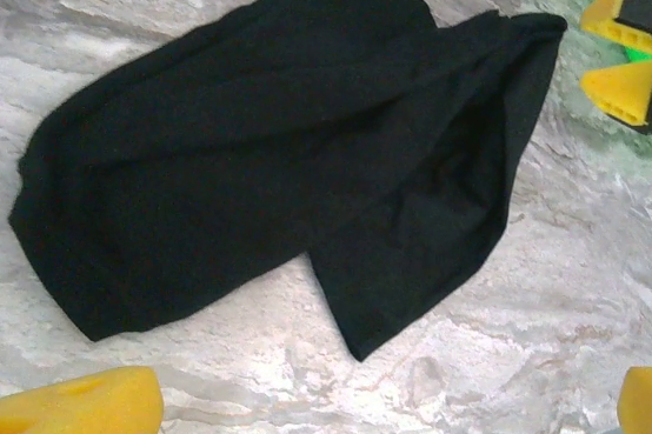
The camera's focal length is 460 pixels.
The separation between the fingertips and the black cloth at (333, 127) measures 26.5 cm.
